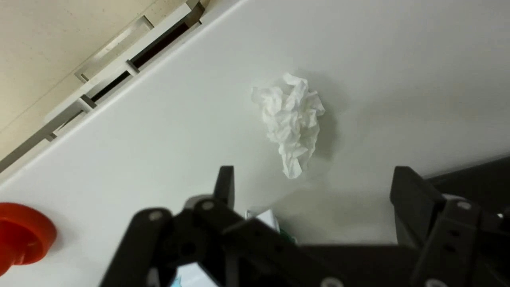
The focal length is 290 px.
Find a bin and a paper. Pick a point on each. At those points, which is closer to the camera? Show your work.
Bin: at (480, 179), depth ~ 27.9 cm
Paper: at (293, 120), depth ~ 23.5 cm
Depths: 23.5 < 27.9
Closer to the camera: paper
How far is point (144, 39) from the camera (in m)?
0.624
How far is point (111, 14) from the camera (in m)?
0.994
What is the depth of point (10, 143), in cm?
124.4
